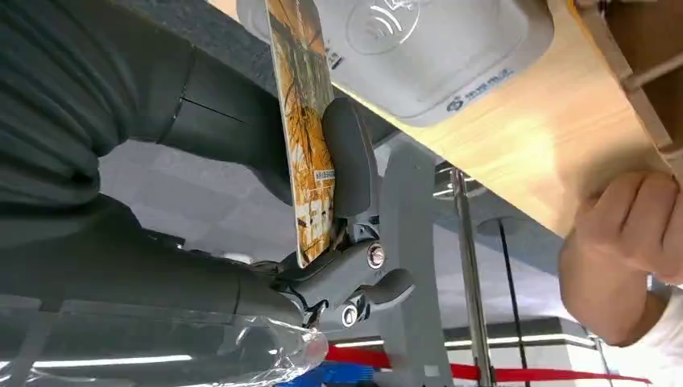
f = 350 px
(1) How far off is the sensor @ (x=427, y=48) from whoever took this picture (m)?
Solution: The sensor @ (x=427, y=48) sits about 0.156 metres away.
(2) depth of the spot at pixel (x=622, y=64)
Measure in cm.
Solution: Approximately 9.1 centimetres.
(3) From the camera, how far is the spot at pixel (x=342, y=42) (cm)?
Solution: 15.6 centimetres or so.
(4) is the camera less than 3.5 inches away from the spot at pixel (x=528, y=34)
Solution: no
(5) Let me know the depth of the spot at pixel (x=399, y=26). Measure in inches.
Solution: 5.9 inches.
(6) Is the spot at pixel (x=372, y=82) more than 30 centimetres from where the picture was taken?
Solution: no
